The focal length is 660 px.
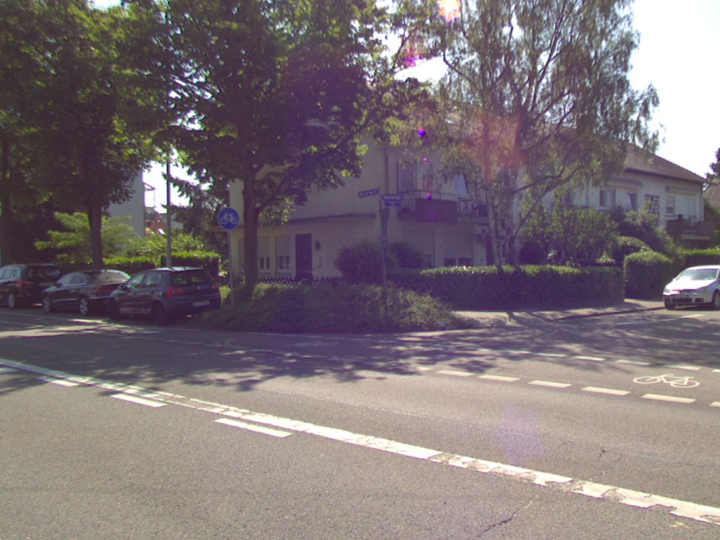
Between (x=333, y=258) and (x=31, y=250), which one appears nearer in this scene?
(x=333, y=258)

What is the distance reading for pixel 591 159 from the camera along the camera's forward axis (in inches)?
790

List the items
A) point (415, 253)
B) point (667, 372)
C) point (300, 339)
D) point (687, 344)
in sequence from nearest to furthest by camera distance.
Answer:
point (667, 372) → point (687, 344) → point (300, 339) → point (415, 253)

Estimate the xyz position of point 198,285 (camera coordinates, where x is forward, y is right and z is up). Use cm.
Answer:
(1826, -431, -40)

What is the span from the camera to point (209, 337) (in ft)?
48.1

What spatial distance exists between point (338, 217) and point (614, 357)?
16497mm

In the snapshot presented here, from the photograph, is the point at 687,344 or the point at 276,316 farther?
the point at 276,316

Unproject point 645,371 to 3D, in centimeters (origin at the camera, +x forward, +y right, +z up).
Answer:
(854, 387, -134)

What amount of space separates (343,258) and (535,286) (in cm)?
653

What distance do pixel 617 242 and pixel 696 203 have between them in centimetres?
2364

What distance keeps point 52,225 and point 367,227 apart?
80.0 feet

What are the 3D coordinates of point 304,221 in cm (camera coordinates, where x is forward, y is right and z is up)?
(2754, -223, 195)

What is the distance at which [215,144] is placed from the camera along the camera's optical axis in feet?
56.2

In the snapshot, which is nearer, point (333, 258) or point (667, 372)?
point (667, 372)

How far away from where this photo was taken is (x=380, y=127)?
2187cm

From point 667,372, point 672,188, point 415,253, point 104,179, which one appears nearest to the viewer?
point 667,372

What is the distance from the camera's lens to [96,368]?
9757 mm

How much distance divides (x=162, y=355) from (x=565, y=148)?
13.6m

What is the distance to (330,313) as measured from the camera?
16.2 meters

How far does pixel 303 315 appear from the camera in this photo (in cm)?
1610

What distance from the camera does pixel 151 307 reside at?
60.7 feet

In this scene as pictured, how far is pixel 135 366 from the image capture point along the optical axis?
984 cm

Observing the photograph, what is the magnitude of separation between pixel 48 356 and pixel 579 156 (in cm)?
1565
